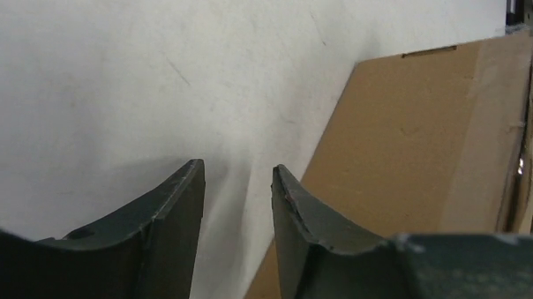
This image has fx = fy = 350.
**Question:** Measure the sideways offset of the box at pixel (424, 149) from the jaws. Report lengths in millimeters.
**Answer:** Right by 89 mm

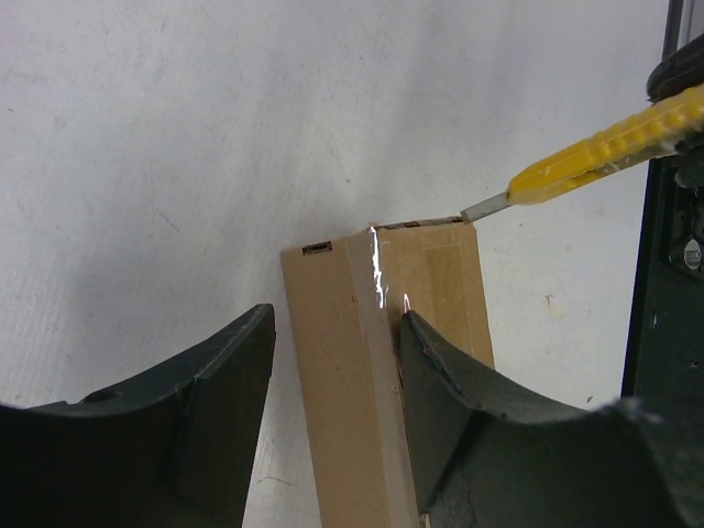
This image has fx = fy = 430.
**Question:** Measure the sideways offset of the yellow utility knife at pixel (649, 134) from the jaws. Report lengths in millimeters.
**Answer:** Right by 80 mm

